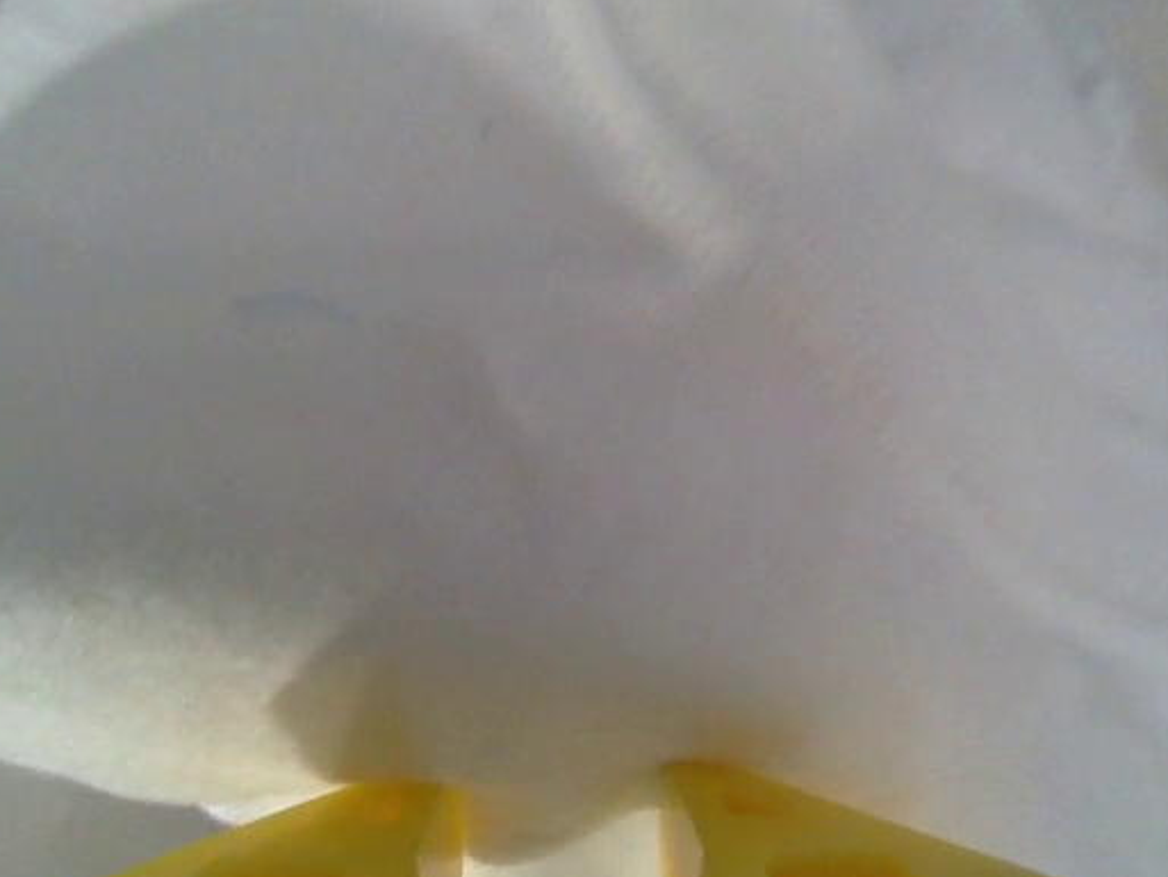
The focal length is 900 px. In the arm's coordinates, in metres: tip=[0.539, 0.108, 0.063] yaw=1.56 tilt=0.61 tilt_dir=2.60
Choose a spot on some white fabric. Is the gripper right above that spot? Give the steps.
White fabric: pixel (235, 429)
Where the gripper would land: (562, 806)
Gap right in the picture ≈ -0.032 m
Gap up in the picture ≈ 0.040 m
Picture right, in the arm's axes = (cos(yaw), sin(yaw)) = (cos(1.56), sin(1.56)) = (0.011, 1.000)
Picture up, in the arm's axes = (-sin(yaw), cos(yaw)) = (-1.000, 0.011)
Move = gap right × picture right + gap up × picture up = -0.032 × (0.011, 1.000) + 0.040 × (-1.000, 0.011) = (-0.040, -0.032) m
Target = tip + move = (0.539, 0.108) + (-0.040, -0.032) = (0.499, 0.076) m
Distance to move = √((-0.040)² + (-0.032)²) = 0.051 m
Lined up (within 0.02 m)? 0.051 ≥ 0.02, so no
